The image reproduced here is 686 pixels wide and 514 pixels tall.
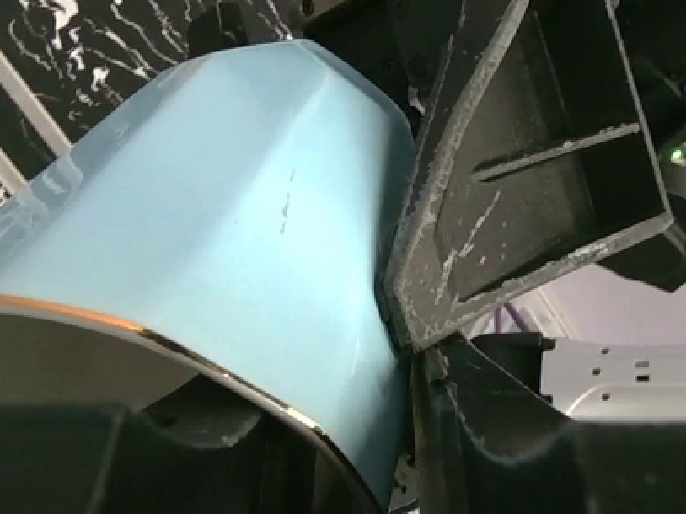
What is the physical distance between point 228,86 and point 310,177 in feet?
0.089

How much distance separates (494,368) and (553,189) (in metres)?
0.061

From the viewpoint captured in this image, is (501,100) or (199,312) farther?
(501,100)

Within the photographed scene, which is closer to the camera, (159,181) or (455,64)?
(159,181)

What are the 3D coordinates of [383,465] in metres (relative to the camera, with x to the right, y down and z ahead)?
(0.006, 0.032, 0.103)

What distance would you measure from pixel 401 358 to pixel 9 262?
0.061 meters

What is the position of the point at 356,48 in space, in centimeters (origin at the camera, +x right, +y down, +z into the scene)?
(0.4, -6.7, 20.7)

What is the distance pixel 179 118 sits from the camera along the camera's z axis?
115mm

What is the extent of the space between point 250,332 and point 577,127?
9.9 cm

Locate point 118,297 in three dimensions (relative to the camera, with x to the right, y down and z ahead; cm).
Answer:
(-2.9, 0.5, 8.6)

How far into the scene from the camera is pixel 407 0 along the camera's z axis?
17.4 cm

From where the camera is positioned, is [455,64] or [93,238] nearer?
[93,238]

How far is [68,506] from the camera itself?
3.2cm

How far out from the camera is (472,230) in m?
0.124

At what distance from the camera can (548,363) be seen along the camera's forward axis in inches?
17.94

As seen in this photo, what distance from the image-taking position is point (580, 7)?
14.2cm

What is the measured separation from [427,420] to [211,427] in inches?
1.18

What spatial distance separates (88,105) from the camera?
0.466 metres

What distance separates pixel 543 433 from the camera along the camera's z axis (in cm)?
7.1

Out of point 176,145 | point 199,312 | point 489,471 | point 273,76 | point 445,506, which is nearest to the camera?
point 489,471

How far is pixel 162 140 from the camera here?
0.109 m

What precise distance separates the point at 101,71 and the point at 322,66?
39.8 centimetres

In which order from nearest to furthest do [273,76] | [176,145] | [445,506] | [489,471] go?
1. [489,471]
2. [445,506]
3. [176,145]
4. [273,76]
